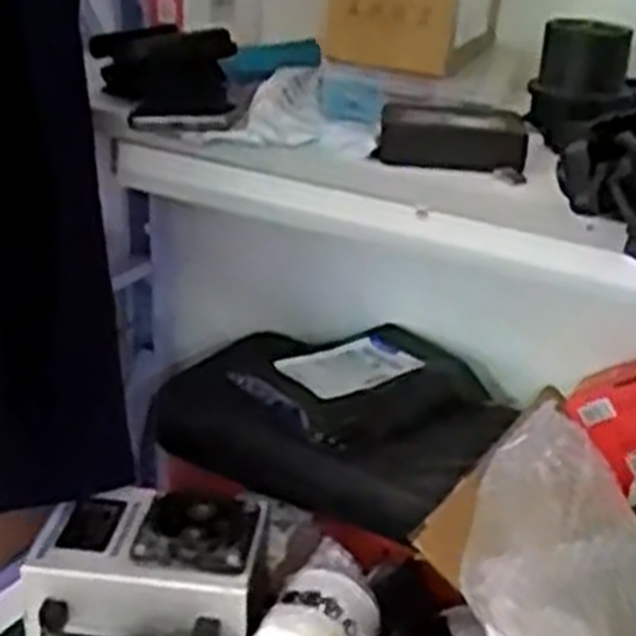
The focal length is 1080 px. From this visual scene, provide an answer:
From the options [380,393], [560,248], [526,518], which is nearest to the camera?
[560,248]

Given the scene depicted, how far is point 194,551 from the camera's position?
0.817m

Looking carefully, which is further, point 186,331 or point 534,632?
point 186,331

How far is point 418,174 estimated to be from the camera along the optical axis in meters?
0.706

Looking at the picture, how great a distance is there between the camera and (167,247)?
1.170 meters

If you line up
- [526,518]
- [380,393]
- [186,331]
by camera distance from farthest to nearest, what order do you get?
[186,331] > [380,393] > [526,518]

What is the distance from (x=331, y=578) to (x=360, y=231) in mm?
290

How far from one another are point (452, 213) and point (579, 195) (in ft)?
0.357

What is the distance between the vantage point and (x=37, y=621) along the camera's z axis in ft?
2.760

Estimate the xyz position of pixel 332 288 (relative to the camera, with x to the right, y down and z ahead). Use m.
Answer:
(0.018, -0.035, 1.280)

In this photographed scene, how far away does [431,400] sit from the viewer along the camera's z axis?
954mm

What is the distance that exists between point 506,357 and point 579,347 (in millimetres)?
92

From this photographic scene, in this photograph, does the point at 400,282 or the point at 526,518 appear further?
the point at 400,282

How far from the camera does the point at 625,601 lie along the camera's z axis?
732mm

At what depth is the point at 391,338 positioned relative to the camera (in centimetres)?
105.1

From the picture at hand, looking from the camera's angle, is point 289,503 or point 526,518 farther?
point 289,503

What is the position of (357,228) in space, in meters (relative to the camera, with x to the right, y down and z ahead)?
(0.026, -0.059, 0.720)

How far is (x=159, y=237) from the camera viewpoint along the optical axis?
116.0 cm

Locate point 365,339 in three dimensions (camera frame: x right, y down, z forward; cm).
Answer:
(4.6, 2.1, 104.6)

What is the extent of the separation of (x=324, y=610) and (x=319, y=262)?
54.1cm

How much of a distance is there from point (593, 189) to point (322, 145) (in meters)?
0.189

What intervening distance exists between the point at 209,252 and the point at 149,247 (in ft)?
0.237

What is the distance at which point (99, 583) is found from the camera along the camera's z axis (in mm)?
816
